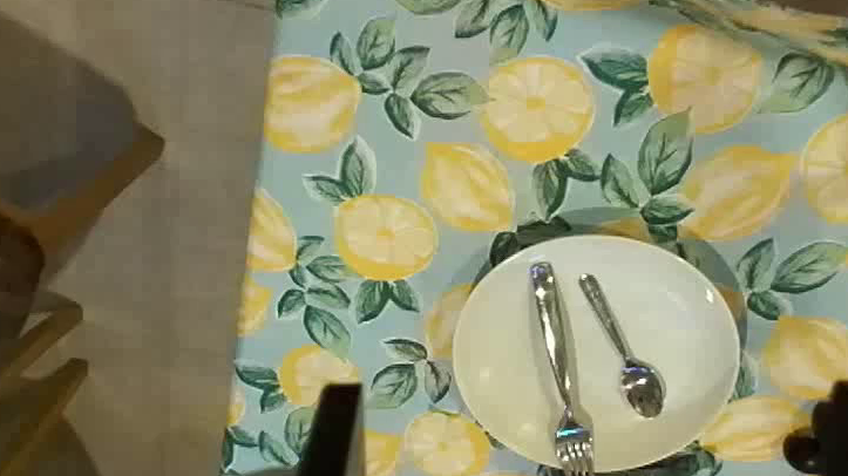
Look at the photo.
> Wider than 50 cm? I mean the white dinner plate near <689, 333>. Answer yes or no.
No.
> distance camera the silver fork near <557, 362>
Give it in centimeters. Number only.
68.8
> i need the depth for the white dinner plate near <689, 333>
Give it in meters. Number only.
0.666
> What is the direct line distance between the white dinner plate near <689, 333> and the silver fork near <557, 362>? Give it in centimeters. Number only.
10.4
